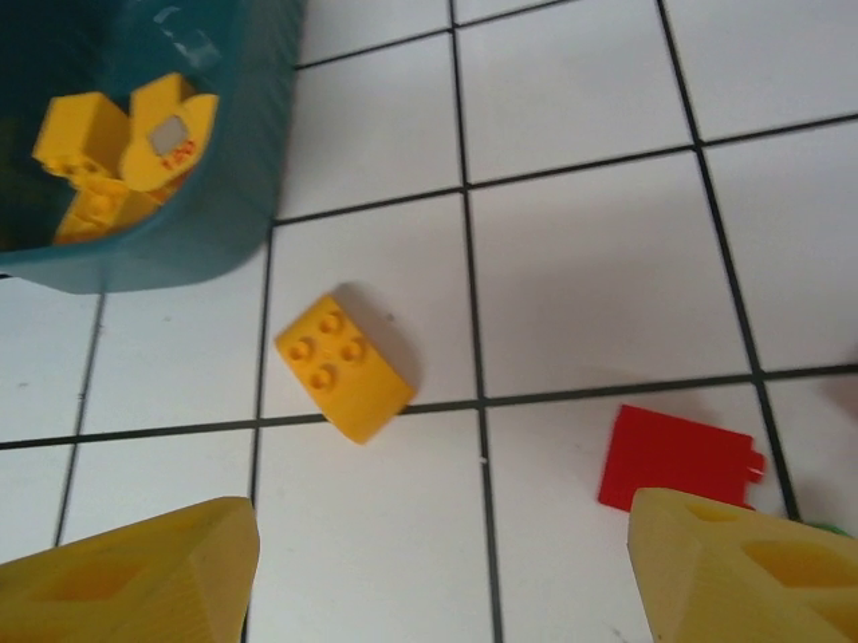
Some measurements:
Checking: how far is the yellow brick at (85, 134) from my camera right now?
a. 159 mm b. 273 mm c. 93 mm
b
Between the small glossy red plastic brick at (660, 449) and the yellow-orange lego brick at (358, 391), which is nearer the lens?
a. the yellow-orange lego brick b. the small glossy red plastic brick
b
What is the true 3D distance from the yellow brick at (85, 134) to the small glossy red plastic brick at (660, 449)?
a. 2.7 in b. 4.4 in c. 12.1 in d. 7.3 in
c
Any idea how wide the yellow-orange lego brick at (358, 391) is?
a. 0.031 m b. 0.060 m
a
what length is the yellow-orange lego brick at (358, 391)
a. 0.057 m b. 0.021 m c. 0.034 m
a
